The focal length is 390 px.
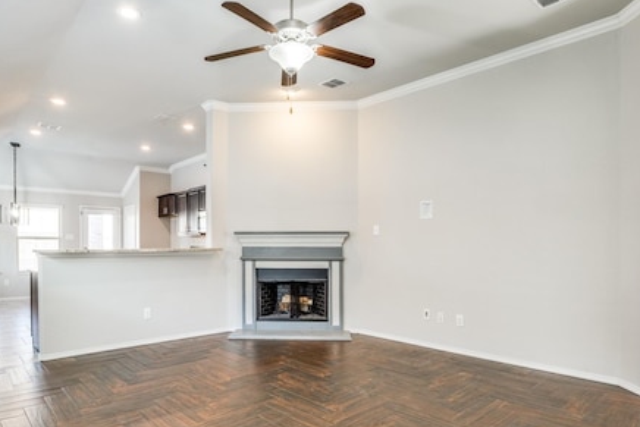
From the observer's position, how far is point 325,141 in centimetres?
516

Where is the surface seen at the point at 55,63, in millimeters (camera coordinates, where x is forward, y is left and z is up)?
(3808, 2585, 1435)

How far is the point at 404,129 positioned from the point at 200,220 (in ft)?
13.5

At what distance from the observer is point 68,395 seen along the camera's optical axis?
279 centimetres

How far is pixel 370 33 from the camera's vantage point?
11.5 feet

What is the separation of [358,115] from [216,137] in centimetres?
185

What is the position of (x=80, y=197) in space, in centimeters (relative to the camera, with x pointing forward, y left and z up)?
(867, 550, 34)

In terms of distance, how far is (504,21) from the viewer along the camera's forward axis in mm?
3433

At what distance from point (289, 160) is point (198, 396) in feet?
10.4

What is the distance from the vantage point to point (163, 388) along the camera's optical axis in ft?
9.72

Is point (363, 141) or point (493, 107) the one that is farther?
point (363, 141)

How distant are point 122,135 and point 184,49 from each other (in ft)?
10.6

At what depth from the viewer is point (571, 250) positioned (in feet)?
11.6

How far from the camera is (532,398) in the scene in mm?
2900

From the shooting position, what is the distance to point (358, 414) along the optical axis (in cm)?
254

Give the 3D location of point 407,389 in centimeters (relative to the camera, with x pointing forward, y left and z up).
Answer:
(300, -69, -141)

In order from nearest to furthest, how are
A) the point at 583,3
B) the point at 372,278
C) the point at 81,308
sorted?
the point at 583,3
the point at 81,308
the point at 372,278

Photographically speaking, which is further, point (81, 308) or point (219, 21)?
point (81, 308)

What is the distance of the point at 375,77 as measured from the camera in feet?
14.6

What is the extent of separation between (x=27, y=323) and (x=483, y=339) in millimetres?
6235

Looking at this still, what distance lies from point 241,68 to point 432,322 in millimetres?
3389

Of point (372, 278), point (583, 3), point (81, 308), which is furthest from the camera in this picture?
point (372, 278)
